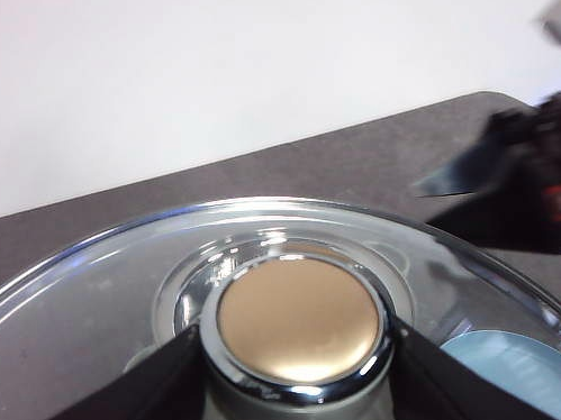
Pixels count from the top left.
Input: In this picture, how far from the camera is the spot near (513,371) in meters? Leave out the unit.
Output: 0.157
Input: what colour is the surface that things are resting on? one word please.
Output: grey
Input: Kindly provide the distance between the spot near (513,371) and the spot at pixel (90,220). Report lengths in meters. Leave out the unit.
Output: 0.734
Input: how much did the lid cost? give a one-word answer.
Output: unknown
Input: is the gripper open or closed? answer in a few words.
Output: closed around the lid's knob
